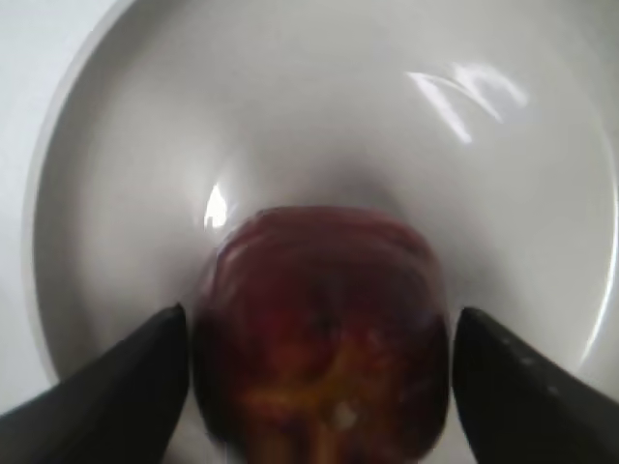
[request] left/right distance from the fingertips to the plate at column 437, row 113
(Unit: mm) Leave out the unit. Positive means left.
[reply] -37
[request] Tell me how far into the scene the plate at column 437, row 113 sits, measured from the camera. (Unit: mm) Leave out the unit.
[reply] 147
